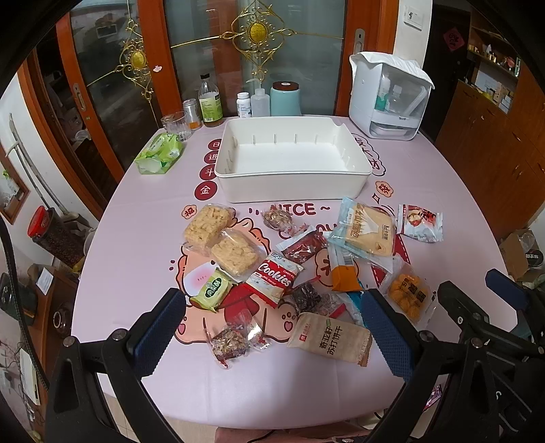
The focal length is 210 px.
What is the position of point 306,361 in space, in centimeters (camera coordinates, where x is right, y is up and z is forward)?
(5.3, -19.3, 26.5)

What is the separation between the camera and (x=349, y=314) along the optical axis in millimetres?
303

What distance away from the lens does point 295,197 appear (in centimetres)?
42.7

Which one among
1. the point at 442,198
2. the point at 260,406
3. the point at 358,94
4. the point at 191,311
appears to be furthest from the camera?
the point at 358,94

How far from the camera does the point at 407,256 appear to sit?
0.358 m

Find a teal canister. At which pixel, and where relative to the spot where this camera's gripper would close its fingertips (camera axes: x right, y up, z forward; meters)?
[285,98], offset (0.048, 0.452, 0.435)

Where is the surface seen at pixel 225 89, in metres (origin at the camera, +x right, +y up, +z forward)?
(-0.165, 0.519, 0.627)

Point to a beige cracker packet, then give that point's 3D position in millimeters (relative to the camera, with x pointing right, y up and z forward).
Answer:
(330,338), at (88, -157, 269)

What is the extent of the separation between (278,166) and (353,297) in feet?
1.162

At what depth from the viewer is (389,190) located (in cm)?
46.1

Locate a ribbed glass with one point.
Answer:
(174, 124)

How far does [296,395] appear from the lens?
0.234 metres

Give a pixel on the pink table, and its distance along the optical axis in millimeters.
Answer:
[112, 238], 395 millimeters

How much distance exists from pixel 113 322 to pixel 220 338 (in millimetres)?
231

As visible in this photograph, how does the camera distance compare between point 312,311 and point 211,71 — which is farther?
point 211,71

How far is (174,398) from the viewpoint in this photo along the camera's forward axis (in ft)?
0.733

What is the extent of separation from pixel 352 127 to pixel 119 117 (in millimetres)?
976

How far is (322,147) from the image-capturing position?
1.829 feet

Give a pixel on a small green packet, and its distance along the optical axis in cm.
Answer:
(213,289), 31.8 cm

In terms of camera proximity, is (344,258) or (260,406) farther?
(344,258)

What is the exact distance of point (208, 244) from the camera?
0.352m

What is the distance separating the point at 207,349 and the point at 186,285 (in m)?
0.117
